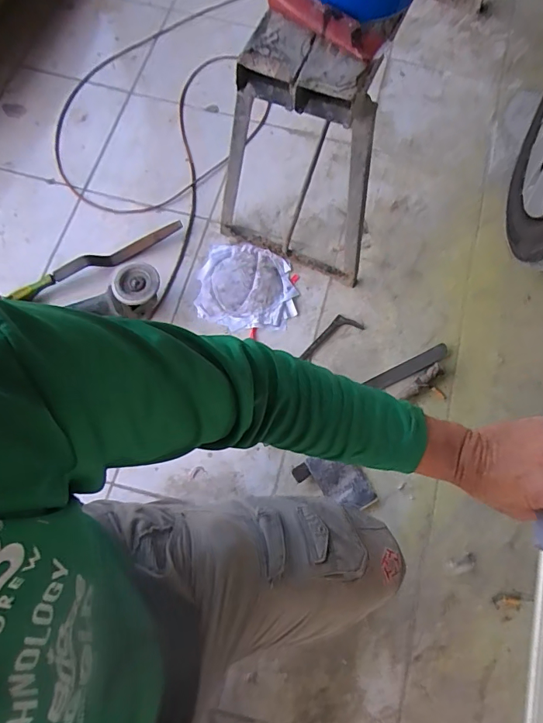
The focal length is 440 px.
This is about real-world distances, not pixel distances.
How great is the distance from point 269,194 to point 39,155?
1.916ft

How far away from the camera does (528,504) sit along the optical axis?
0.38 metres

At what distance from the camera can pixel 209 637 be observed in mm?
513

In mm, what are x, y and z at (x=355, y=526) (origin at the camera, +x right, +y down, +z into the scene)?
(117, 227, 601)

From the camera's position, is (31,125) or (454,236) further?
(31,125)

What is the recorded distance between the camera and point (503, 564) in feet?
2.63

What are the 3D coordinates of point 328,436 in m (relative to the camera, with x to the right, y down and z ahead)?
(0.054, 0.070, 0.411)

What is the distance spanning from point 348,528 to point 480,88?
48.30 inches

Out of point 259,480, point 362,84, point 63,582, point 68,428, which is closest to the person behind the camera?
point 68,428

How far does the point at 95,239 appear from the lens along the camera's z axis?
3.525 ft

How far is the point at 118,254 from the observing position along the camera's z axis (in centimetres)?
102.8

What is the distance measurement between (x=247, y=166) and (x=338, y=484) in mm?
821

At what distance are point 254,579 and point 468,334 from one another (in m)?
0.69

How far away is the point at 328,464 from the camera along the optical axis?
851mm

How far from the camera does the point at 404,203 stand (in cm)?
106.2

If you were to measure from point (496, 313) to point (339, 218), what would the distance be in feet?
1.39

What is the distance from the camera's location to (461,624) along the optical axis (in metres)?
0.78

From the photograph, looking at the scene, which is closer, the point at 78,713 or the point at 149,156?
the point at 78,713

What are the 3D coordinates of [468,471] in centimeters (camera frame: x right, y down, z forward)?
(19.2, 10.7, 42.0)

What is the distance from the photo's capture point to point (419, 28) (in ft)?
4.14

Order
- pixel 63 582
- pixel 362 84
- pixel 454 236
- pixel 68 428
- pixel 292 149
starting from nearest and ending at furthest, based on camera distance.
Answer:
pixel 68 428 < pixel 63 582 < pixel 362 84 < pixel 454 236 < pixel 292 149

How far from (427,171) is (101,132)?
0.87 metres

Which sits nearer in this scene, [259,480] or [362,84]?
[362,84]
